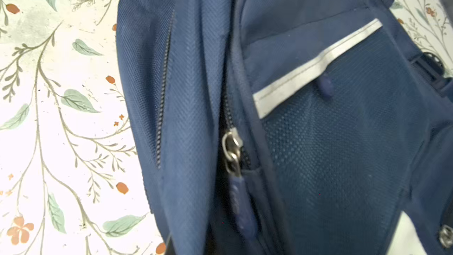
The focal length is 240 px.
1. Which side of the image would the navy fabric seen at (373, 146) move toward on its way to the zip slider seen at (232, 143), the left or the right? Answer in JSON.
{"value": "left"}
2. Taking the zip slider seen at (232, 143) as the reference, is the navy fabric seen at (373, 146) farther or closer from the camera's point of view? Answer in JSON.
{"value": "farther"}
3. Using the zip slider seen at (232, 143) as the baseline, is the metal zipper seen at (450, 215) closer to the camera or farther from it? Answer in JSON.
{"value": "farther"}
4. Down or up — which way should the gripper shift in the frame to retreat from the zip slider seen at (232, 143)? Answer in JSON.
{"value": "down"}
